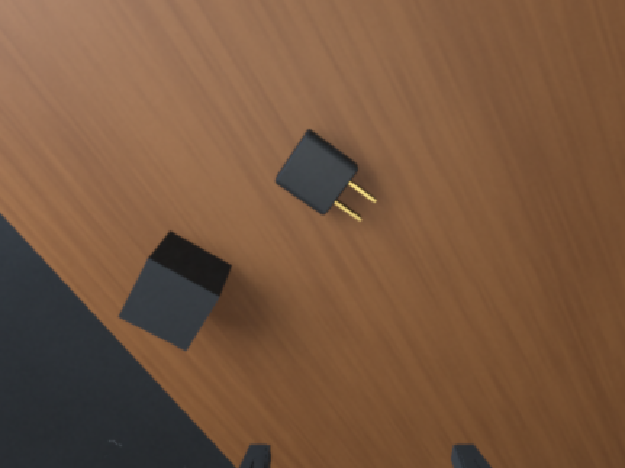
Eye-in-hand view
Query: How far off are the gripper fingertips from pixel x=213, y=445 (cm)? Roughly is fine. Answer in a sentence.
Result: The separation between the fingertips and pixel x=213, y=445 measures 28 cm.
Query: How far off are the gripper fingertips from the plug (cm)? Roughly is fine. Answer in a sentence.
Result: The separation between the fingertips and the plug measures 18 cm.
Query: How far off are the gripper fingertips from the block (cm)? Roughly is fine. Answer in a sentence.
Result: The separation between the fingertips and the block measures 17 cm.
